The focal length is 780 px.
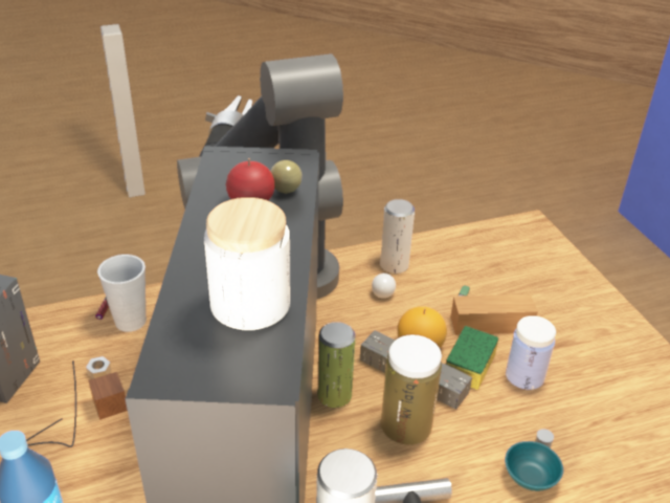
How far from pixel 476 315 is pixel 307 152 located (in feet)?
1.322

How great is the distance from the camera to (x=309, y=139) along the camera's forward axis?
1217 millimetres

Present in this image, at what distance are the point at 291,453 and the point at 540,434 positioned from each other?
473mm

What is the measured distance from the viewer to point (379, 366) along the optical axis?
1240 mm

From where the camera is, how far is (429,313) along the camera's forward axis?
124.6 centimetres

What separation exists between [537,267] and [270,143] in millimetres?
555

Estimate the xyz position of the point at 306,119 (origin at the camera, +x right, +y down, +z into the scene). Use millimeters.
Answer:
(-44, -202, 1199)

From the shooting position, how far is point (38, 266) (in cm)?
256.5

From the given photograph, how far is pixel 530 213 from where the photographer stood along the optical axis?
1.607 m

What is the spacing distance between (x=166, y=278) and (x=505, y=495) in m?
0.547

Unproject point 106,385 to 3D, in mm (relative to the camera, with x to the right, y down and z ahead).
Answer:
(-338, 197, 1145)

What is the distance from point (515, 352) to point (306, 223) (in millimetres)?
414

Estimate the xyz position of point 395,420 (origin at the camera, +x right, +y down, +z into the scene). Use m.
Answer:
(0.084, 0.237, 1.102)

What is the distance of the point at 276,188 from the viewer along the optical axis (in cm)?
102.7

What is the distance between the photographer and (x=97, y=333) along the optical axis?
129.2cm

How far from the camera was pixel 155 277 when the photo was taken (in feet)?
8.331

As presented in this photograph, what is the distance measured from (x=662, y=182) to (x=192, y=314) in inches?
87.35

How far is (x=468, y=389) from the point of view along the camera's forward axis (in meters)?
1.198
